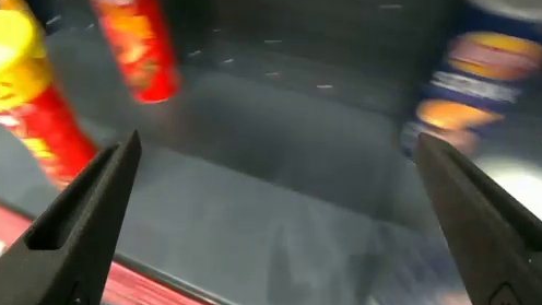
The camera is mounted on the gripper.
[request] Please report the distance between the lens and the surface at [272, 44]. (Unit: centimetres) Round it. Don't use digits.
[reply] Forty-six centimetres
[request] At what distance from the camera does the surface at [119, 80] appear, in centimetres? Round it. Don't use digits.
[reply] Fifty-three centimetres
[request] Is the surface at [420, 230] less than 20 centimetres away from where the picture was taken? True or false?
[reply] False
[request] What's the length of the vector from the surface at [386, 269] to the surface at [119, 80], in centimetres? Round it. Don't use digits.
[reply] Forty-four centimetres
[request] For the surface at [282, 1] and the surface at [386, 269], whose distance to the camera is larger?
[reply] The surface at [282, 1]
